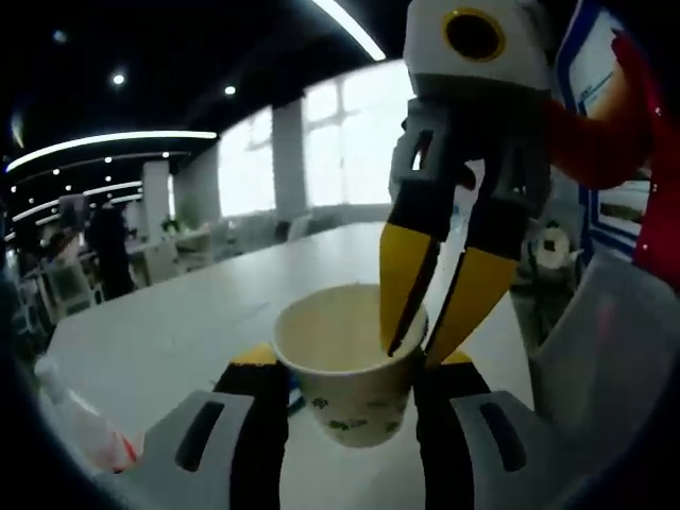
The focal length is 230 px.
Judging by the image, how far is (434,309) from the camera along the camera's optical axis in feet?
1.478

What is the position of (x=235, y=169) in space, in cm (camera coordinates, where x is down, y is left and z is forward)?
(-148.8, 211.5, 362.6)

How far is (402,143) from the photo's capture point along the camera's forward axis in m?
0.101

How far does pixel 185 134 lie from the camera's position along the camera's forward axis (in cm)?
283.7

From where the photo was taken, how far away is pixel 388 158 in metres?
2.363

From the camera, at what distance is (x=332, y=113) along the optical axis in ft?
8.312

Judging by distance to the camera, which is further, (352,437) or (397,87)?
(397,87)

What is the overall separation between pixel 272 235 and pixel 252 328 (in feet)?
7.619

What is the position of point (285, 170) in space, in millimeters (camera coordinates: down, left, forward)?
(-1153, 932, 3063)

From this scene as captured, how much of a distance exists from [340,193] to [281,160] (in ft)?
3.737

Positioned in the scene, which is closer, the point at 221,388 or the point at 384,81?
the point at 221,388

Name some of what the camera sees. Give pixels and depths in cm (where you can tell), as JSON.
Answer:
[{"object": "tabletop", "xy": [181, 319], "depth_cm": 43.4}, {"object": "paper cup", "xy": [351, 367]}, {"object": "plastic bottle", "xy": [80, 425]}]

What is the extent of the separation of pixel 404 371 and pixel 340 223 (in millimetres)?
2787

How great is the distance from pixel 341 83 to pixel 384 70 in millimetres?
594

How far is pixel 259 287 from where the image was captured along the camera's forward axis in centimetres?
65.0

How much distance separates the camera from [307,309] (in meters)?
0.115

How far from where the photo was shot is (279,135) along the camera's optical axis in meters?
2.979

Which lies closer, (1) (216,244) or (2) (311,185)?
(1) (216,244)
